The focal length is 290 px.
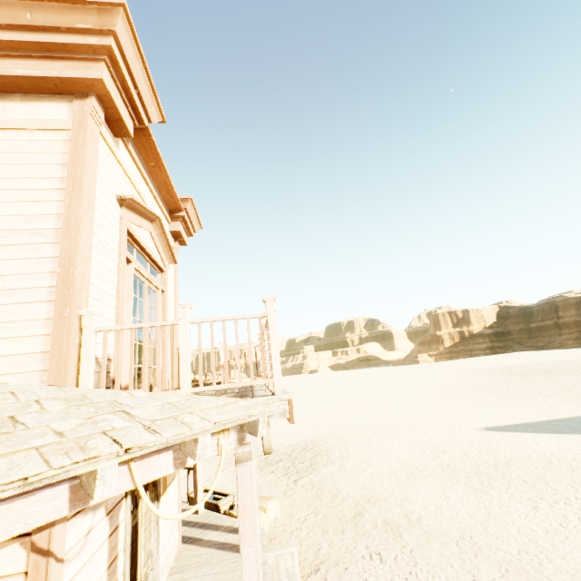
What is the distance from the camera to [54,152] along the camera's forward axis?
3.32 metres

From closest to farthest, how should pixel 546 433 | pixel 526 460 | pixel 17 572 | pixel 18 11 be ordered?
pixel 17 572 → pixel 18 11 → pixel 526 460 → pixel 546 433

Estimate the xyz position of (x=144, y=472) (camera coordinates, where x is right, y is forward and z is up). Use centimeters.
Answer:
(-101, 201, -126)

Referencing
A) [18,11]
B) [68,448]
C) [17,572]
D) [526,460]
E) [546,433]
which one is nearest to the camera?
[68,448]

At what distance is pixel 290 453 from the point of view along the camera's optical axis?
42.7 ft

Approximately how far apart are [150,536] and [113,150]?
5.84 meters

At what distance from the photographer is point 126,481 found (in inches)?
75.3

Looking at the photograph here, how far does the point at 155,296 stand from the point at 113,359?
226cm

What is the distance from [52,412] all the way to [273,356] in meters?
1.84

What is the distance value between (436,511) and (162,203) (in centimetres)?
959

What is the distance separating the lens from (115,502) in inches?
137

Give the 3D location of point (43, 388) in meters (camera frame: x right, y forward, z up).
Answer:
(-2.20, 2.58, -0.87)

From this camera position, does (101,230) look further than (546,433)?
No

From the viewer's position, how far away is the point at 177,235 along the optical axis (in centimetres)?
732

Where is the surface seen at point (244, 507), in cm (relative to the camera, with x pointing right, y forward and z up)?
(-42, 266, -199)

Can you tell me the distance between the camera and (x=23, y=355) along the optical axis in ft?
8.97

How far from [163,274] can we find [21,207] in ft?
10.6

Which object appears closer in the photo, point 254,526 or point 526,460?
point 254,526

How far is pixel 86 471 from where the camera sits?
1.55 meters

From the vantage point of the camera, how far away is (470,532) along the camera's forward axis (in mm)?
6016

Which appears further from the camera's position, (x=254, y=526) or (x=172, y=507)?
(x=172, y=507)

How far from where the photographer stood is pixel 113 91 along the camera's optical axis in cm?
368

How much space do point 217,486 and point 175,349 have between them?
642cm
